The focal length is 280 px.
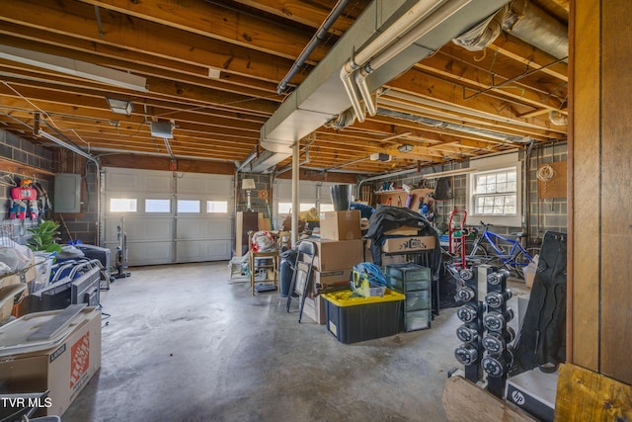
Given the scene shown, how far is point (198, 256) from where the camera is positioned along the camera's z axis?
7.32m

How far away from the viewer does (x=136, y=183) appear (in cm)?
678

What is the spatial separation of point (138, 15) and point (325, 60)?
1.30m

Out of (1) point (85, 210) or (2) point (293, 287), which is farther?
(1) point (85, 210)

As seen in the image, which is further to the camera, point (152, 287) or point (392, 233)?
point (152, 287)

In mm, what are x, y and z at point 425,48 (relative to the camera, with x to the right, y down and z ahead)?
(687, -1019, 1750)

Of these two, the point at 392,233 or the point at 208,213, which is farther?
the point at 208,213

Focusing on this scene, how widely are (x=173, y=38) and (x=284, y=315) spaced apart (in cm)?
311

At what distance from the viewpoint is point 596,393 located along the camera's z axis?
1017mm

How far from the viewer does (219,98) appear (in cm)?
332

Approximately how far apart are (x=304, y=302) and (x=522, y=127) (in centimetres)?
423

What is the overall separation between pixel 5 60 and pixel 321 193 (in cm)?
708

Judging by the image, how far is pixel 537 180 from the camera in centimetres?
522

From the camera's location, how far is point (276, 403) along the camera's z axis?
6.28 feet

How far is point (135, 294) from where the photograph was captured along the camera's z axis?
4492 mm

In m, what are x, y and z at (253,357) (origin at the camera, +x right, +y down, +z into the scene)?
(-0.57, 1.33, 2.53)

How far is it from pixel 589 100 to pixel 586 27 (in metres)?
0.29

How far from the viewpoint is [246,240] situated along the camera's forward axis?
20.8 ft

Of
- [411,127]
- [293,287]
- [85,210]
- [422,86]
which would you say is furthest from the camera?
[85,210]

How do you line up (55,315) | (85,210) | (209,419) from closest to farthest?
(209,419) < (55,315) < (85,210)

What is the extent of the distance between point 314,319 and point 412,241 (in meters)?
1.50

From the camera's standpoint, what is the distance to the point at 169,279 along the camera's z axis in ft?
18.0

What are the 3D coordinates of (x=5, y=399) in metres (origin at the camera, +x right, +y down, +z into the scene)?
(-1.55, 0.94, 1.38)
